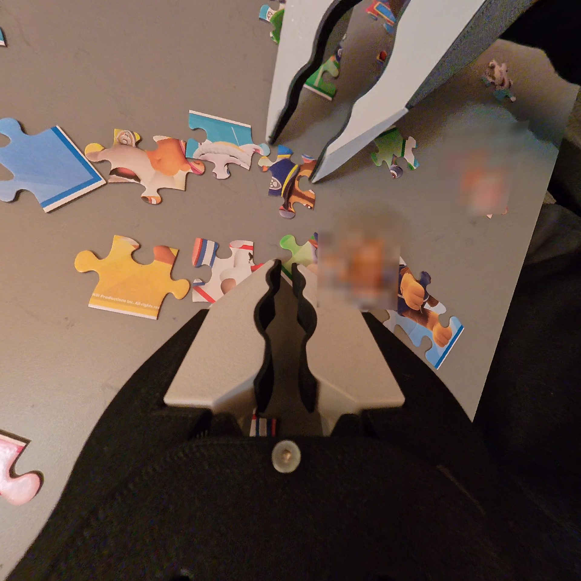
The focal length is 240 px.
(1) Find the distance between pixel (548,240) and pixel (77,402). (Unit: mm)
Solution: 489 mm
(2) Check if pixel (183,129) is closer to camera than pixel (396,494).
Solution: nope
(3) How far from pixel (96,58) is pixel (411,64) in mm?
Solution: 173 mm
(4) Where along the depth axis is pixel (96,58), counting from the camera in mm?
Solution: 141 mm
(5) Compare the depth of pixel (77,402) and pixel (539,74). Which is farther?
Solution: pixel (539,74)
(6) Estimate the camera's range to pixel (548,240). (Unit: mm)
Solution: 313 mm
